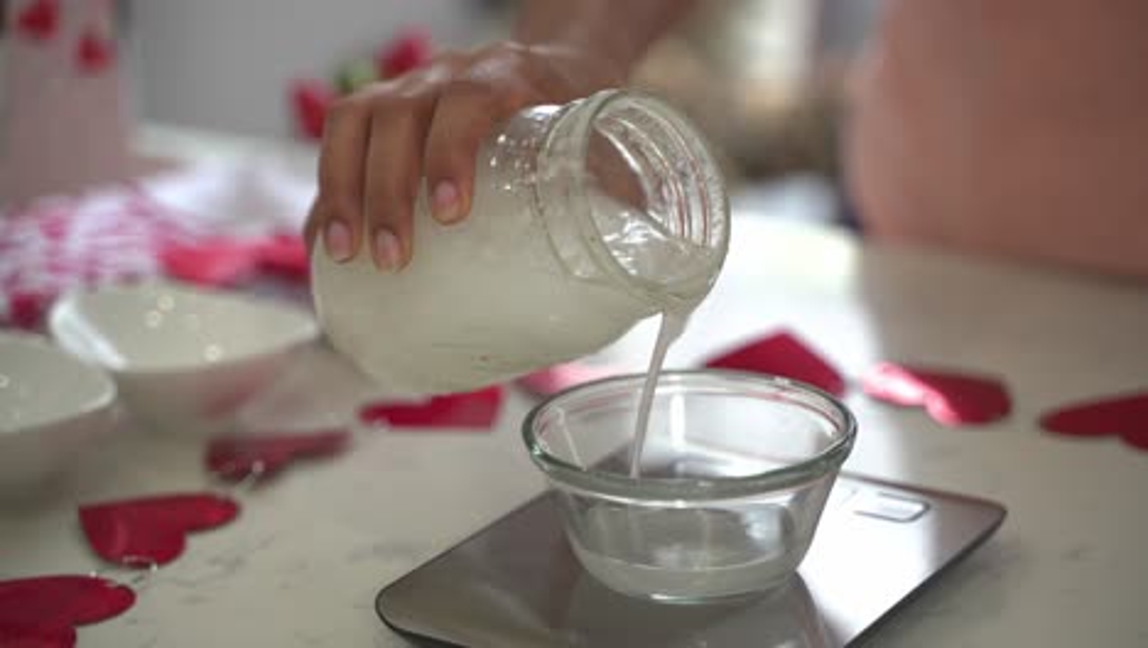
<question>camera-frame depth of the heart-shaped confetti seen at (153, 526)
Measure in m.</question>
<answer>Roughly 0.895 m from the viewpoint.</answer>
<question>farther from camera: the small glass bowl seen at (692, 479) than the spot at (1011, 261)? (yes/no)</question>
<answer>no</answer>
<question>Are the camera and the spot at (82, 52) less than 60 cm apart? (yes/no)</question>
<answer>no</answer>
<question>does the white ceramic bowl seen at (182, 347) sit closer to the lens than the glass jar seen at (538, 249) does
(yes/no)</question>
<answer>no</answer>
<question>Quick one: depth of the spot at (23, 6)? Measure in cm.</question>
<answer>Depth: 127.9 cm.</answer>
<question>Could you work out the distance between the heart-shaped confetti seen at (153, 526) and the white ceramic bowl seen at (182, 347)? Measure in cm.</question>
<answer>My estimate is 16.0 cm.</answer>
